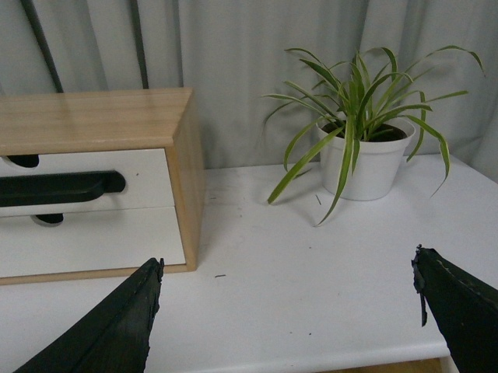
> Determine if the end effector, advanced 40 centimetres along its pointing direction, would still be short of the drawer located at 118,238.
No
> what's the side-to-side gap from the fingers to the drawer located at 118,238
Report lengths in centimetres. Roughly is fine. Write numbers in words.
Left by eighteen centimetres
